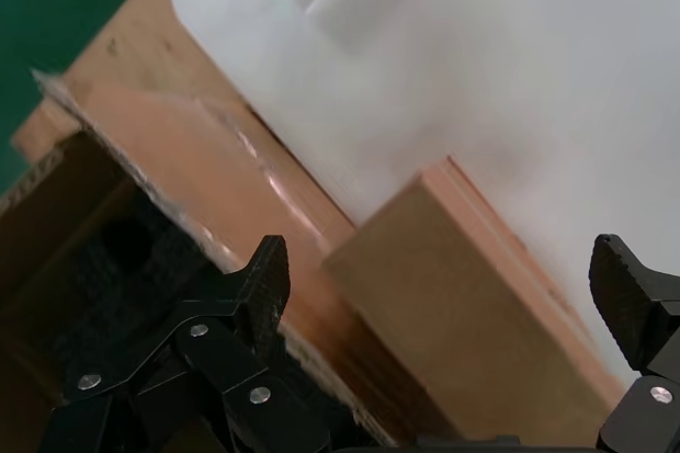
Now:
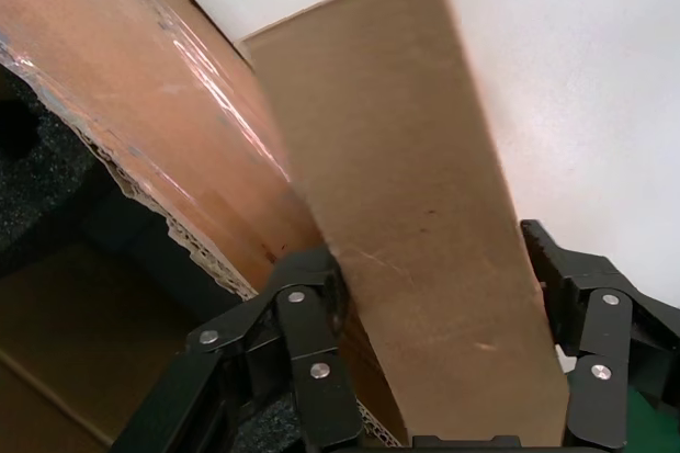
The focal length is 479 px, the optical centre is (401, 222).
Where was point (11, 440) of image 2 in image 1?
out of view
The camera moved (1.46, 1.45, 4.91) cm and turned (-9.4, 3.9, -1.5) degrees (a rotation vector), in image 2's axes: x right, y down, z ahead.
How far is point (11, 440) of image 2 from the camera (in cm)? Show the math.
In image 1: out of view, so can't triangulate
Estimated depth ≈ 33.6 cm
